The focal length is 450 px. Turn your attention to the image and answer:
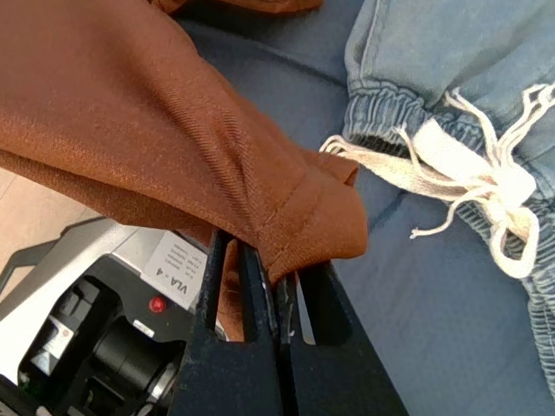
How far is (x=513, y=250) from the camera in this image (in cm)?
34.8

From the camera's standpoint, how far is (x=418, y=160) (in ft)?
1.15

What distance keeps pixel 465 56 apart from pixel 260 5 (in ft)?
0.55

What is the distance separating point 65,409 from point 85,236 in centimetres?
32.3

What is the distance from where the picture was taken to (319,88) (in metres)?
0.39

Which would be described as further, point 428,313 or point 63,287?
point 63,287

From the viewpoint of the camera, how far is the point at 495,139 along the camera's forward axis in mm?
344

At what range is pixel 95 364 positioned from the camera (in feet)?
2.69

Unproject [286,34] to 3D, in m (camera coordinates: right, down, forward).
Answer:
(0.007, -0.153, 0.397)

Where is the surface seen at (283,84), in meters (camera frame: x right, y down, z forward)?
(0.004, -0.109, 0.398)

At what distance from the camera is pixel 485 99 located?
350 millimetres

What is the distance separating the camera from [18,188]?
3.510 feet

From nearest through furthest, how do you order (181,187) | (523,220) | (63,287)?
(181,187)
(523,220)
(63,287)

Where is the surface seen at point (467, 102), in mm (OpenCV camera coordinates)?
(138, -77, 348)

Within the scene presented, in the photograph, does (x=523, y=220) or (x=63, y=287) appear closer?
(x=523, y=220)

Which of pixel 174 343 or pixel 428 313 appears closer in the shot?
pixel 428 313

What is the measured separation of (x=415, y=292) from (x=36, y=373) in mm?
769

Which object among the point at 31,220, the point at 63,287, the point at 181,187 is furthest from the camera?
the point at 31,220

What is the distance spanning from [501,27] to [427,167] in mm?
117

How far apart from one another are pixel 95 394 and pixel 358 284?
0.66 meters

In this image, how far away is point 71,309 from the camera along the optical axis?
817 mm

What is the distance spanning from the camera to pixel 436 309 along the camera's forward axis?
38.0 centimetres

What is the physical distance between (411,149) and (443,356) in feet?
0.56
